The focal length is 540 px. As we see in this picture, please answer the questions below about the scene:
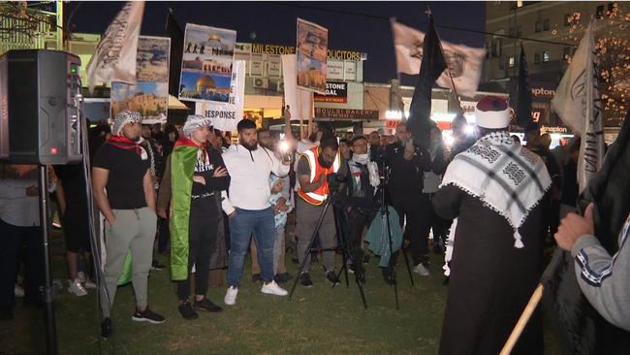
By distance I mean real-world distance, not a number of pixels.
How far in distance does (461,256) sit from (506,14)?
241 ft

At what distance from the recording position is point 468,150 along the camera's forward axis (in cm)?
400

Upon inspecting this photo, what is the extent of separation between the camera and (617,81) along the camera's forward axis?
87.9ft

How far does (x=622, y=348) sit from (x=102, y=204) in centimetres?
473

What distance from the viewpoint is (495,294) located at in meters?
3.88

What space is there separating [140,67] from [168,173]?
5.28 m

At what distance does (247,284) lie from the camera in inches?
309

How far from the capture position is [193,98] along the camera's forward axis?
9.15 meters

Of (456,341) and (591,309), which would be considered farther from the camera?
(456,341)

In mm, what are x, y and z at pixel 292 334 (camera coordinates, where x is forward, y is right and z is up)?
(5816, -244, -1676)

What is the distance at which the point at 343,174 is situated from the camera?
26.1 feet

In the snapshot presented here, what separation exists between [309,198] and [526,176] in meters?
4.25

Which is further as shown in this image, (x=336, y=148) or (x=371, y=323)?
(x=336, y=148)

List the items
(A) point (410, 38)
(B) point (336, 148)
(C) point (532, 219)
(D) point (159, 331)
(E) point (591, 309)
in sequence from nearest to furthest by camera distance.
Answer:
(E) point (591, 309), (C) point (532, 219), (D) point (159, 331), (B) point (336, 148), (A) point (410, 38)

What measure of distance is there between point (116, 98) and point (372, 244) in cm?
561

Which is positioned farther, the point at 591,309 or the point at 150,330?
the point at 150,330

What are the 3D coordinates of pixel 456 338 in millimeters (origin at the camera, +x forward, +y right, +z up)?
(3924, 1025, -1165)

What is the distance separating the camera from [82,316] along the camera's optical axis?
6.30 m

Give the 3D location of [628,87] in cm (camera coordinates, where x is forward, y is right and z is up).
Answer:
(2556, 1475, 422)

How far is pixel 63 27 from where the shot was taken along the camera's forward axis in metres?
11.8

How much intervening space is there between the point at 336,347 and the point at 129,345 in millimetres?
2078

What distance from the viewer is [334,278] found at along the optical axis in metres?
7.86

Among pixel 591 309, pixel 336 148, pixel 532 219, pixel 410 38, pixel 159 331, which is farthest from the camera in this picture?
pixel 410 38
